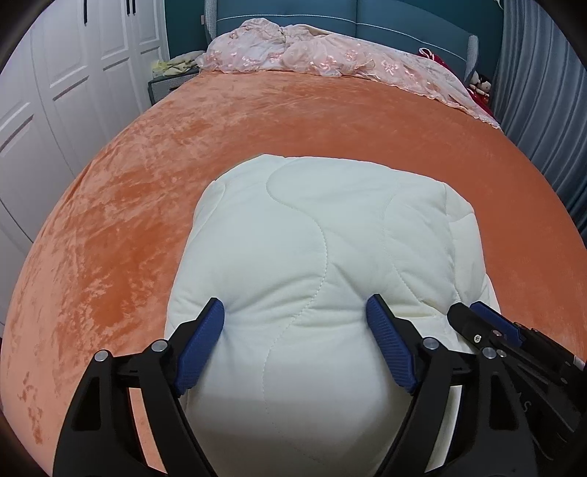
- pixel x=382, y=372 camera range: 8.6 cm.
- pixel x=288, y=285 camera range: 11.3 cm.
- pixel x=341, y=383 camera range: 8.6 cm.
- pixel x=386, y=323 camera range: 8.9 cm.
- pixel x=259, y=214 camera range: 14.5 cm.
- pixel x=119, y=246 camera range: 22.9 cm.
